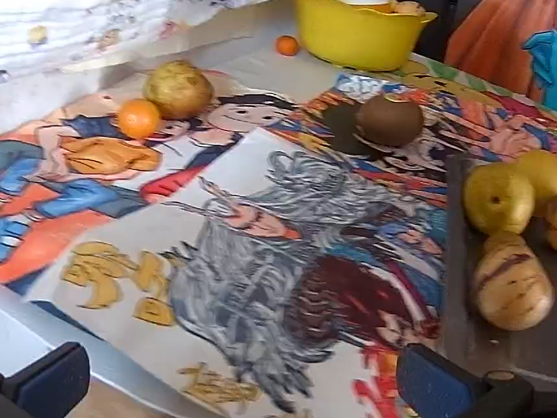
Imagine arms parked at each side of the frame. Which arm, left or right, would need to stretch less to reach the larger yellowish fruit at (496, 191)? right
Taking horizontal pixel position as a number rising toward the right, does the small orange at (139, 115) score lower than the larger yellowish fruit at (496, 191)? yes
